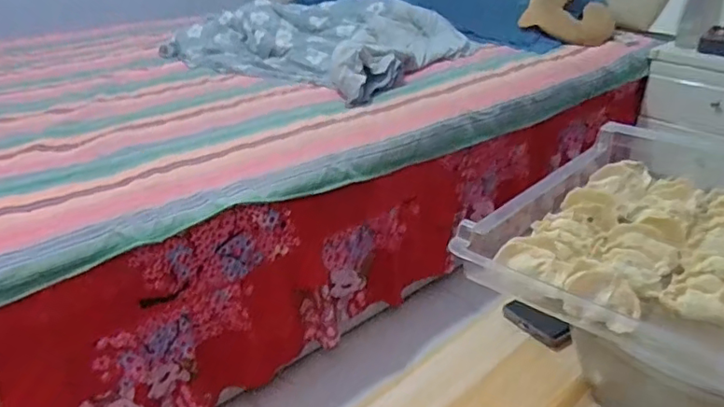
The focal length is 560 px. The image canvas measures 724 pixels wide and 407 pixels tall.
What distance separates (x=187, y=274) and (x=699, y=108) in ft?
5.619

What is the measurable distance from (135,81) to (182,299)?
86.8cm

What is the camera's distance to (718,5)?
210.4 centimetres

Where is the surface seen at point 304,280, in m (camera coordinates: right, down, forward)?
(-0.122, 0.163, 1.199)

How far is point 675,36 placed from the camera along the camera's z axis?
1.946 meters

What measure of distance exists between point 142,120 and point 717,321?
1234 mm

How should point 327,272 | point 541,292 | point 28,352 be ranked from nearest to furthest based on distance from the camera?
1. point 541,292
2. point 28,352
3. point 327,272

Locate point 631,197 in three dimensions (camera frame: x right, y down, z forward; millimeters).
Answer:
(287, -7, 612)

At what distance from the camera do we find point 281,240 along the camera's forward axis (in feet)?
3.691

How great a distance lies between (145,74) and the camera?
1671 millimetres

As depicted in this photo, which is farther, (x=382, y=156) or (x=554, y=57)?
(x=554, y=57)

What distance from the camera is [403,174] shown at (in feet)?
4.320

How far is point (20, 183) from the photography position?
1044mm

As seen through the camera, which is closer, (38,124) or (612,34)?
(38,124)

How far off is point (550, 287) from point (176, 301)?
734 millimetres

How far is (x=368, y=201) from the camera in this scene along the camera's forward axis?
1263mm

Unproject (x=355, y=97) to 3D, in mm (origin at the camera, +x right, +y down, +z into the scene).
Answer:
(-18, -267, 1418)

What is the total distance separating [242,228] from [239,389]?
38.0cm

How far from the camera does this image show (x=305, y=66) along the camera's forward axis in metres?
1.664

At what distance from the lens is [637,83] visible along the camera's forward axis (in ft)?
6.390

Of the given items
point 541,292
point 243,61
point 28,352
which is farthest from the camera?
point 243,61

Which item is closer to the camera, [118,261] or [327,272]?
[118,261]

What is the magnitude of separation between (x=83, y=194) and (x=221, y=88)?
2.044 feet
